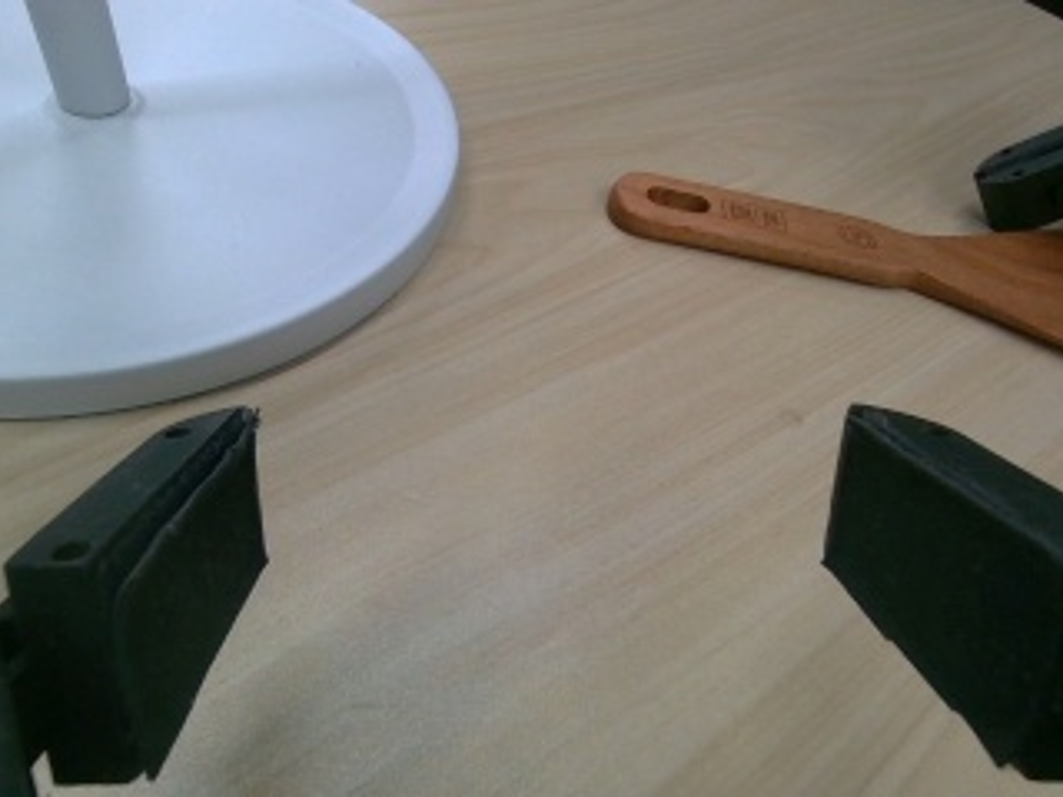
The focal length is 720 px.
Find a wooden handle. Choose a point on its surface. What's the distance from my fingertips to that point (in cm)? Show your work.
Where the fingertips would meet: pixel (537, 446), depth ≈ 11.4 cm
Wooden handle: pixel (679, 210), depth ≈ 22.1 cm
Forward = object depth − fingertip depth = 22.1 − 11.4 = 10.7 cm
Right of the fingertips ≈ 5.3 cm
Down from the fingertips ≈ -6.5 cm
Total distance = √(forward² + right² + down²) = √(10.7² + 5.3² + (-6.5)²) = 13.6 cm
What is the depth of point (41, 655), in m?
0.062
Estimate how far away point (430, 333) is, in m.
0.183
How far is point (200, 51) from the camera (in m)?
0.228
